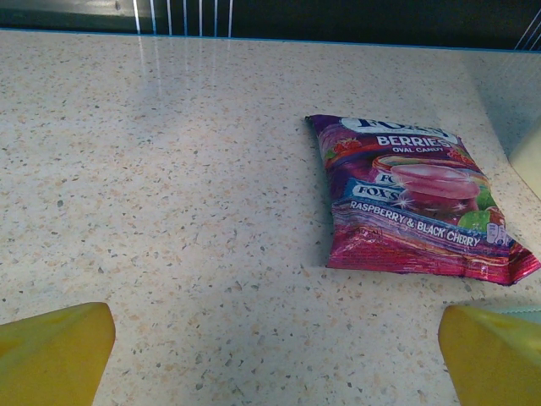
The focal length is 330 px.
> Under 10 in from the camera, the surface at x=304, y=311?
Yes.
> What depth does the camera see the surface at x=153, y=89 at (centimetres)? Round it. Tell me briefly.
From the viewpoint of this photo, the surface at x=153, y=89 is 30 cm away.
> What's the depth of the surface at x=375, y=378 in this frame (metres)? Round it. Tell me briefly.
In camera coordinates, the surface at x=375, y=378 has a depth of 0.16 m.
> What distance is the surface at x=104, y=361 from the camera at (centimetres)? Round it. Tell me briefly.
From where the picture was taken, the surface at x=104, y=361 is about 9 cm away.
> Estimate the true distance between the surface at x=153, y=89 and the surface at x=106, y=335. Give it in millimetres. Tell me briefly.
The straight-line distance between the surface at x=153, y=89 and the surface at x=106, y=335 is 255 mm.
